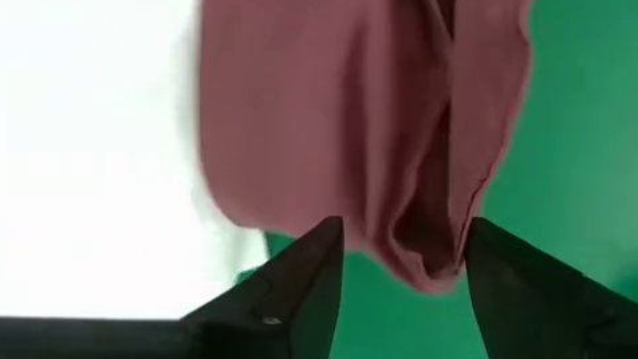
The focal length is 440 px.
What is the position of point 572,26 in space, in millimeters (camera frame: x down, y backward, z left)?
(-76, -200, -125)

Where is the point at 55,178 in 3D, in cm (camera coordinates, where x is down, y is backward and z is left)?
(-0.1, -19.6, 11.3)

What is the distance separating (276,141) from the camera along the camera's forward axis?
0.19 metres

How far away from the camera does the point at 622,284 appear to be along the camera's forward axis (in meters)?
0.21

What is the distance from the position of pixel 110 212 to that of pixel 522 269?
0.580 feet

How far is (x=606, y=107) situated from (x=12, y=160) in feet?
0.90

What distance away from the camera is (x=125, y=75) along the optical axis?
0.19 metres

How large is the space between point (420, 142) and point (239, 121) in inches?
3.19

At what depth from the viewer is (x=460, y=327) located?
0.21 meters

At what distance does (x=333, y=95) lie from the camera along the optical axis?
192 millimetres

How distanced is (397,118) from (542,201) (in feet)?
0.28

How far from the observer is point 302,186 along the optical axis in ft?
0.63

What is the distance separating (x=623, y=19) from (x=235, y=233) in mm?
217

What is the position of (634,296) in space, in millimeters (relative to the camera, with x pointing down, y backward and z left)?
(60, -209, -161)

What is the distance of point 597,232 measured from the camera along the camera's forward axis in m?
0.21

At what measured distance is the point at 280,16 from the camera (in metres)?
0.19

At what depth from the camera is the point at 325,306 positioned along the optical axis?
3.18 inches

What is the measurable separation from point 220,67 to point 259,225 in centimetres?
7.2
